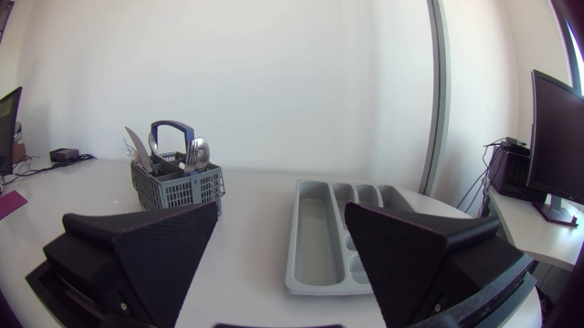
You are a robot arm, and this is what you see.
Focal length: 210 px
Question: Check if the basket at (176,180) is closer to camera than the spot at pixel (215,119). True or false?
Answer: True

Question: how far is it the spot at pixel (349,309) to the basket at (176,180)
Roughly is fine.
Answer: 350 millimeters

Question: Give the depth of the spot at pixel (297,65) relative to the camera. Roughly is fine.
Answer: 733 millimeters

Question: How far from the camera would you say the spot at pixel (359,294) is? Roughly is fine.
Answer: 240 millimeters

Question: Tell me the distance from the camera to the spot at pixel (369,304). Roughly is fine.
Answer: 217 millimeters

